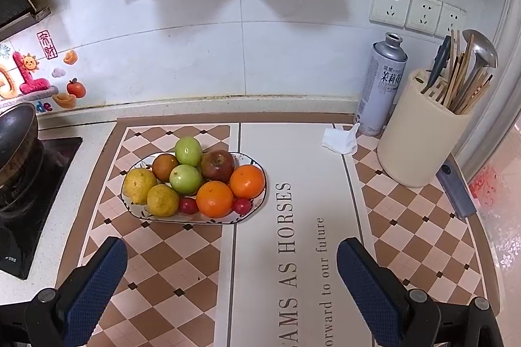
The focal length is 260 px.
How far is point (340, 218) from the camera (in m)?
0.437
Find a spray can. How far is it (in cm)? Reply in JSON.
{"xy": [387, 60], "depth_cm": 41.0}
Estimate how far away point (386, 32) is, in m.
0.402
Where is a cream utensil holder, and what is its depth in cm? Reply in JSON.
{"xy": [423, 132], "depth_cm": 37.0}
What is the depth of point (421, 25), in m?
0.394
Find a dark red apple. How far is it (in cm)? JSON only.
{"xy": [217, 165], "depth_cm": 45.7}
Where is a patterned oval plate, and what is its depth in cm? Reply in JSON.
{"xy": [139, 211], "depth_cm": 45.5}
